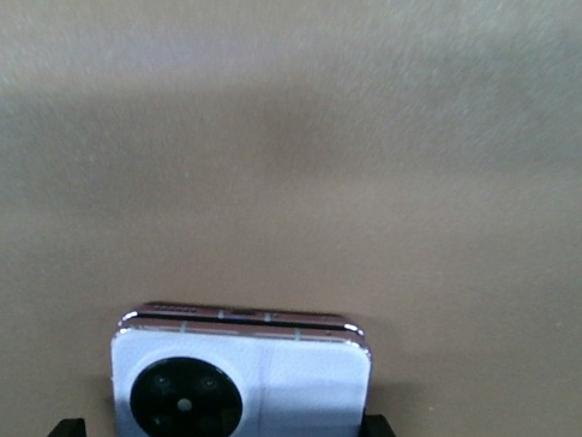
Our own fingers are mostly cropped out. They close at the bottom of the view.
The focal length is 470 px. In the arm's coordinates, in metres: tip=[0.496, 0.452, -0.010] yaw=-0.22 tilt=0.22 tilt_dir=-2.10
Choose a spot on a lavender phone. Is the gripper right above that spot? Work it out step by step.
Lavender phone: at (241, 435)
Going straight down, the gripper lands at: (224, 424)
Error right in the image ≈ 0.009 m
Error up in the image ≈ 0.017 m, after correcting for the viewing angle (in raw pixels, the point is below the landing spot)
Image right, in the arm's axes = (cos(yaw), sin(yaw)) = (cos(-0.22), sin(-0.22)) = (0.976, -0.218)
Image up, in the arm's axes = (-sin(yaw), cos(yaw)) = (0.218, 0.976)
Move = error right × image right + error up × image up = 0.009 × (0.976, -0.218) + 0.017 × (0.218, 0.976) = (0.012, 0.015) m
Target = tip + move = (0.496, 0.452) + (0.012, 0.015) = (0.508, 0.467) m
Length of the move = √(0.012² + 0.015²) = 0.019 m
Lined up (within 0.02 m)? 0.019 < 0.02, so yes
